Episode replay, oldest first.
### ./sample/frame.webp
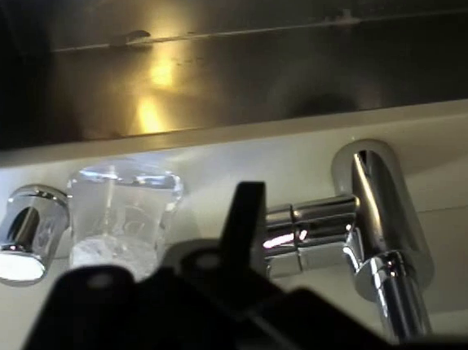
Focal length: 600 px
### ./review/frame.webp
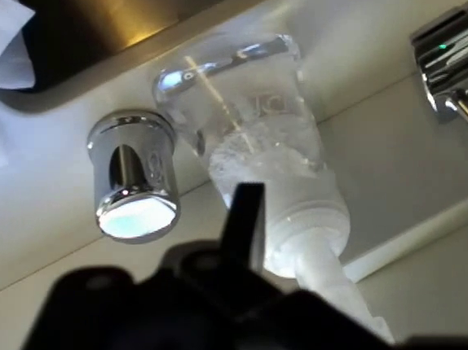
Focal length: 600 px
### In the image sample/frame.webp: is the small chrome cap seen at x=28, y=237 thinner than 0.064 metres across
Yes

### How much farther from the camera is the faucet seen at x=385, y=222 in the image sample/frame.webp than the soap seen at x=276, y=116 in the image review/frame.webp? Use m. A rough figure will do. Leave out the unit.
0.12

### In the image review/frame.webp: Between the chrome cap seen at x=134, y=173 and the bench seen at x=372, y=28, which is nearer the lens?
chrome cap

